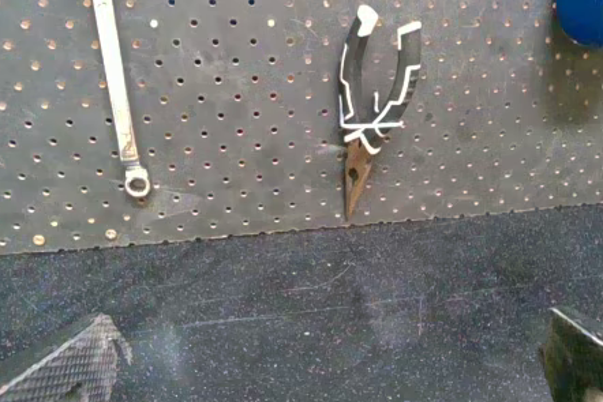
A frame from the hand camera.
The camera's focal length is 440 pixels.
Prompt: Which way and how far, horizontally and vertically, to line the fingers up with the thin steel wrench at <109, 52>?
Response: left by 15.0 centimeters, up by 1.8 centimeters

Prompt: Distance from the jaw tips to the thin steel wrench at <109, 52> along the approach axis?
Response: 21.3 centimeters

